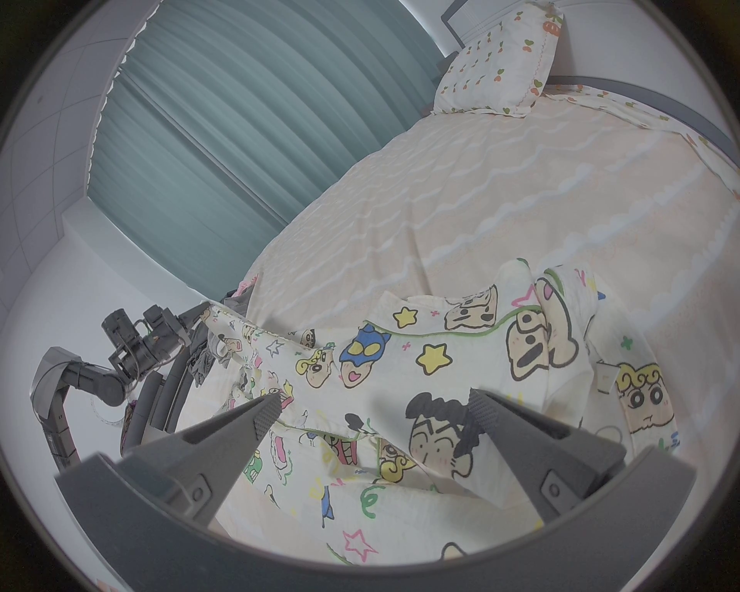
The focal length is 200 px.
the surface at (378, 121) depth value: 42 inches
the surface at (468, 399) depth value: 4 inches
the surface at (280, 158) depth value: 47 inches
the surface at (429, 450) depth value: 3 inches
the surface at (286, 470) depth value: 6 inches
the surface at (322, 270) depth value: 15 inches
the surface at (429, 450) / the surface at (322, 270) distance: 14 inches
